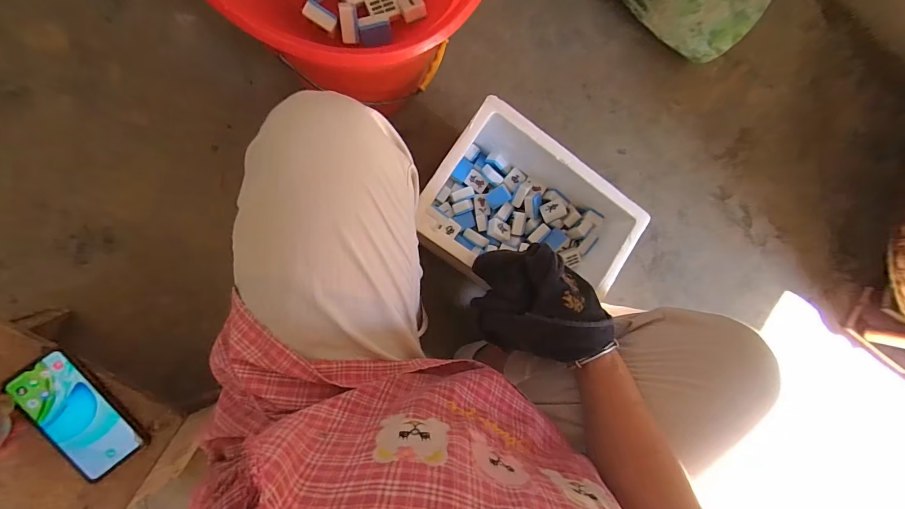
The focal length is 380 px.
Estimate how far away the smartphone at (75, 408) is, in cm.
47.2
